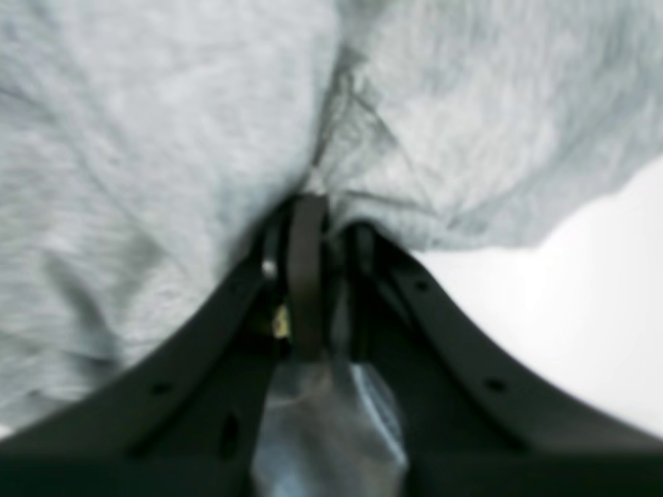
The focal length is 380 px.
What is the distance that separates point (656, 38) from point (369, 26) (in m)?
0.079

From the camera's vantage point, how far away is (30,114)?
0.403 feet

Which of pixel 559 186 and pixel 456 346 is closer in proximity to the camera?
pixel 456 346

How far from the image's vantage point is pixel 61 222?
124mm

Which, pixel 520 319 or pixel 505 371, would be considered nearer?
pixel 505 371

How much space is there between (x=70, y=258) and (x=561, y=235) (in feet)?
0.543

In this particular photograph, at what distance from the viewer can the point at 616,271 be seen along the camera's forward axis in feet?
0.441

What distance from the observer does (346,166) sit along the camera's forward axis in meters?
0.115

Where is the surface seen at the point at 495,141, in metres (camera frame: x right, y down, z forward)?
(0.049, -0.032, 0.112)

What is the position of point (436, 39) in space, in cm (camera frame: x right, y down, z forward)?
(3.0, -6.0, 10.8)

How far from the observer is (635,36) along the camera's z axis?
103 millimetres

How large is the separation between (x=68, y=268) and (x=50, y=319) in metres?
0.018

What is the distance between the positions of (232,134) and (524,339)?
0.126m

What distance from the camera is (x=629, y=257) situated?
0.133m

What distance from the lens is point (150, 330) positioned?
0.129 metres

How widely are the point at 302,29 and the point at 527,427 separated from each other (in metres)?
0.109

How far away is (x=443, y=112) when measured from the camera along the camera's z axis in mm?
112

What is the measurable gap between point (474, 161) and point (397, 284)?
5.2 centimetres

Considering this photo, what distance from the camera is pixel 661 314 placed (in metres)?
0.137

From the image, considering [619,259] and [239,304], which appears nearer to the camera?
[239,304]

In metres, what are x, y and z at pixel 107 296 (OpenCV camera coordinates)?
(-0.076, 0.016, 0.128)
